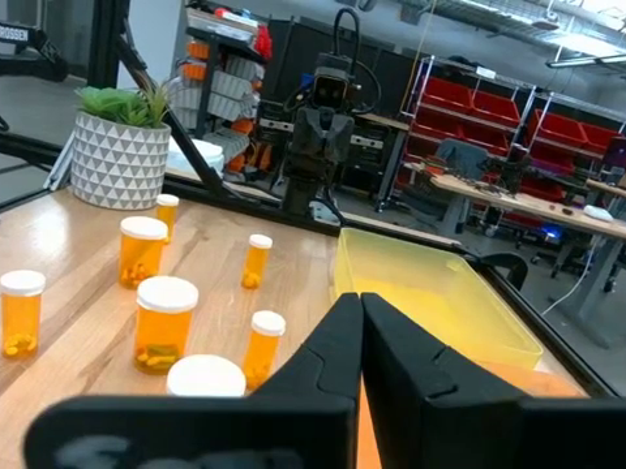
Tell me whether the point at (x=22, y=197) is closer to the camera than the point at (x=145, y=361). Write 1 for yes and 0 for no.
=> 0
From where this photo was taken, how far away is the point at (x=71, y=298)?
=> around 393 millimetres
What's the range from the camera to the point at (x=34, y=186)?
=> around 613 millimetres
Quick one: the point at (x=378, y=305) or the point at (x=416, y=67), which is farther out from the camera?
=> the point at (x=416, y=67)
